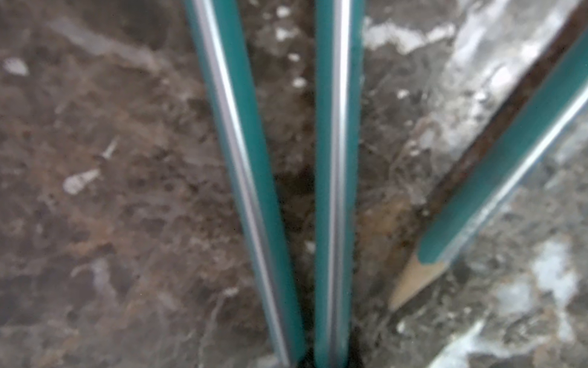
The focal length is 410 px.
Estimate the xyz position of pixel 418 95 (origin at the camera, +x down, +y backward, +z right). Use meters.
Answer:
(-0.014, -0.066, 0.021)

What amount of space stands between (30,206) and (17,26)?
0.032 m

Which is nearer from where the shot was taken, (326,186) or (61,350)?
(326,186)

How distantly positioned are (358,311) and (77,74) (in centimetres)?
6.8

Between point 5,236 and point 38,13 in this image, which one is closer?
point 38,13

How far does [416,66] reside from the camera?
0.208 feet

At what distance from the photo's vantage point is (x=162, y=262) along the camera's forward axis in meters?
0.087

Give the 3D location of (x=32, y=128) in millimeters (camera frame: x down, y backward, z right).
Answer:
(-9, -75, -45)

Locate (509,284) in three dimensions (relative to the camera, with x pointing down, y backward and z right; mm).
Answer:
(20, -83, 45)

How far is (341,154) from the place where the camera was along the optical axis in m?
0.066

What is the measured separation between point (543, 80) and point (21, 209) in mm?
97

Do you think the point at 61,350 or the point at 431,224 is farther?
the point at 61,350

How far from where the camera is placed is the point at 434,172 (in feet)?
0.237

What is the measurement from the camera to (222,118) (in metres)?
0.065

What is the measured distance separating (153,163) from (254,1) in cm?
3.3

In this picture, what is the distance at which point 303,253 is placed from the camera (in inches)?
3.28

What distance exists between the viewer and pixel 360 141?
71mm

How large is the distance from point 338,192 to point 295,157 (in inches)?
0.41

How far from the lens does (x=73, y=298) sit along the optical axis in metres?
0.093

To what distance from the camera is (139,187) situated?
0.079m

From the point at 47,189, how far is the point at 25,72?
21 millimetres
